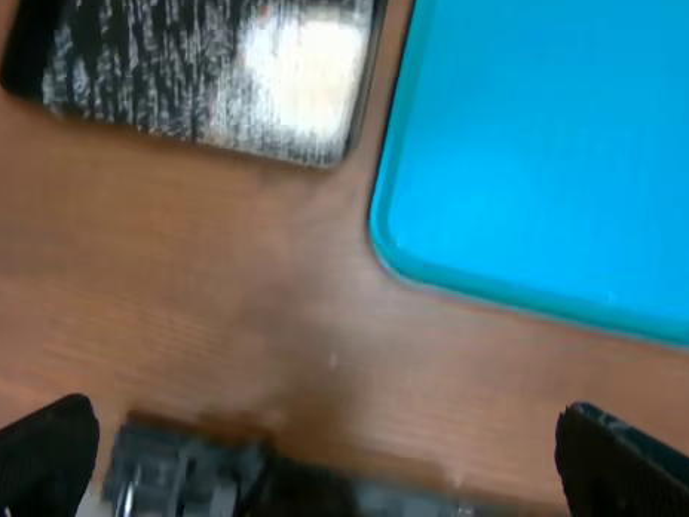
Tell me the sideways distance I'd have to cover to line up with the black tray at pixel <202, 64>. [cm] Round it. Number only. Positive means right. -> -10
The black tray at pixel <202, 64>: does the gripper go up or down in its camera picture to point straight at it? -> up
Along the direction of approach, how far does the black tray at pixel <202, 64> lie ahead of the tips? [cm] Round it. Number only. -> 34
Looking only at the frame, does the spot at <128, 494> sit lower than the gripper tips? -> yes
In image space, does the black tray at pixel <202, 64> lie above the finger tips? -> yes
